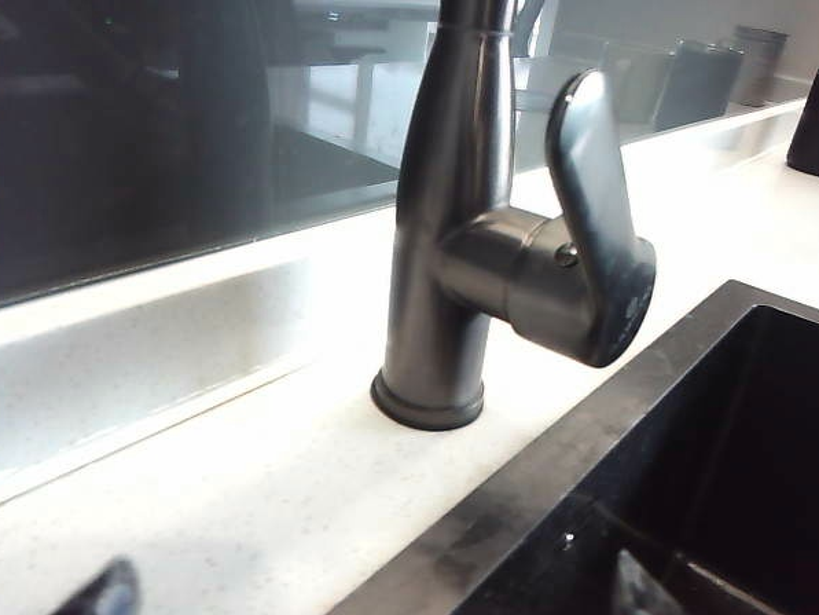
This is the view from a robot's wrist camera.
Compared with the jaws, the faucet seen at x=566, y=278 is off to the right.
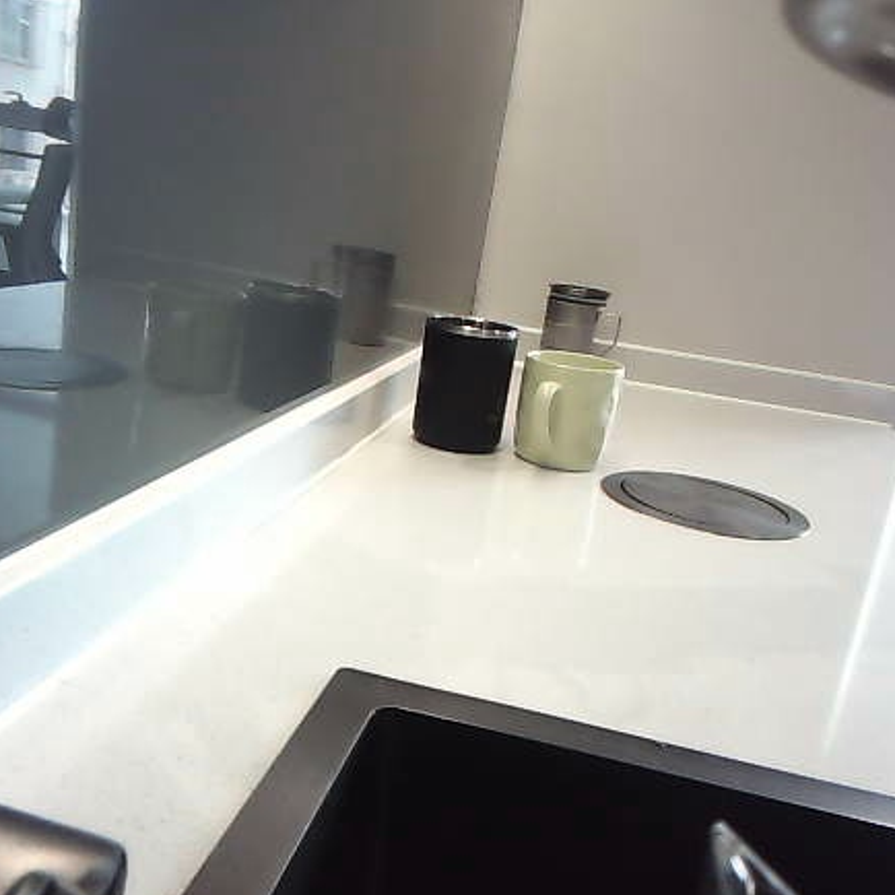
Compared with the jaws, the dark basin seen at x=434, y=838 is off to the right.
